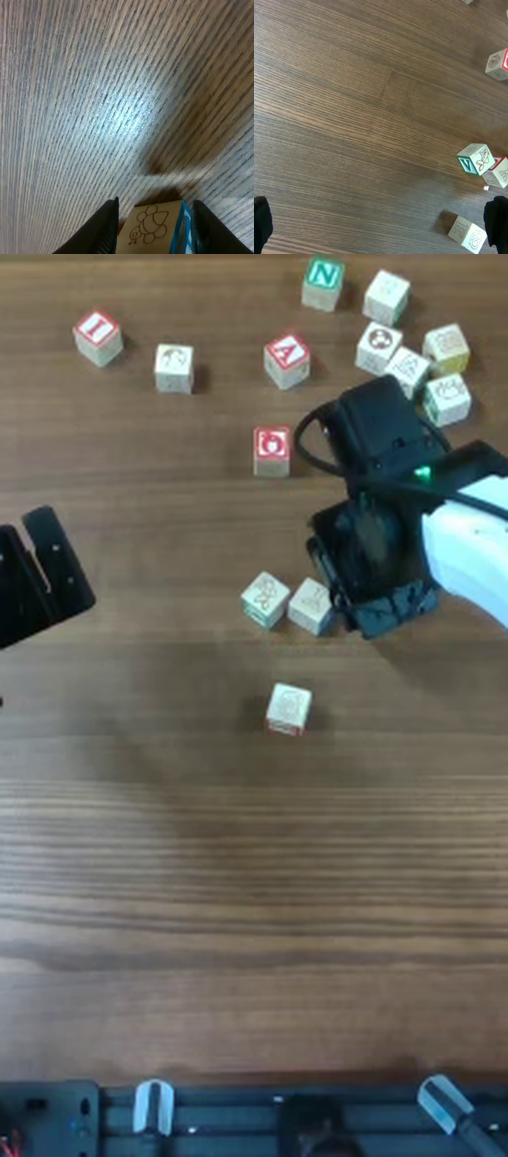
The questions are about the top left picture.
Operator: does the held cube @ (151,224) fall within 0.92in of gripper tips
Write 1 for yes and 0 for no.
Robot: 1
